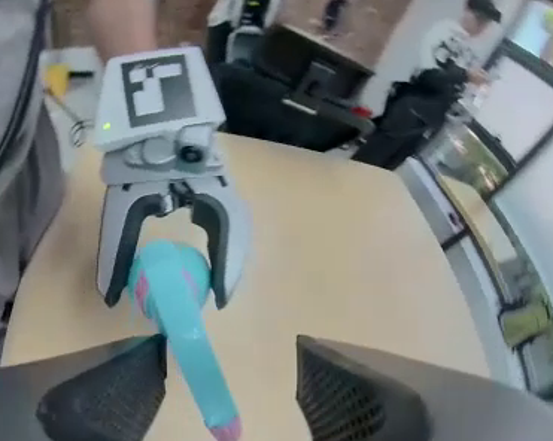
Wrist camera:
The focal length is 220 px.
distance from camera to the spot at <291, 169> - 0.593 m
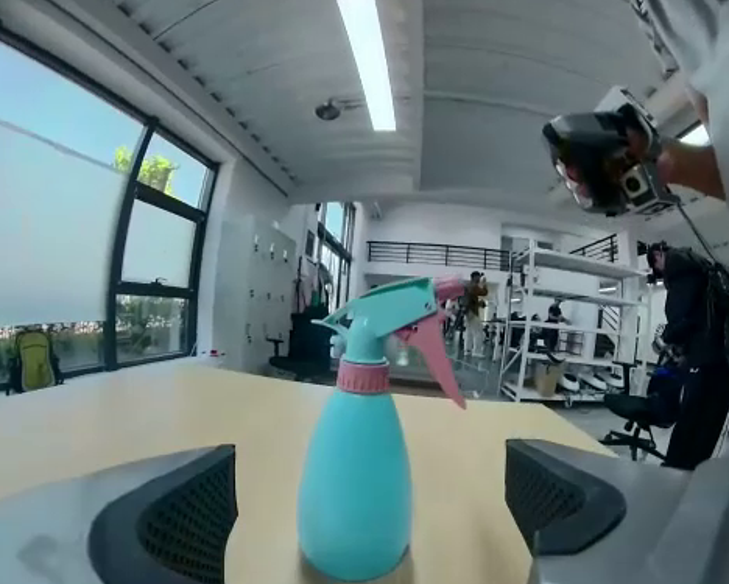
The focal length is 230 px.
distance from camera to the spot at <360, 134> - 2.547 m
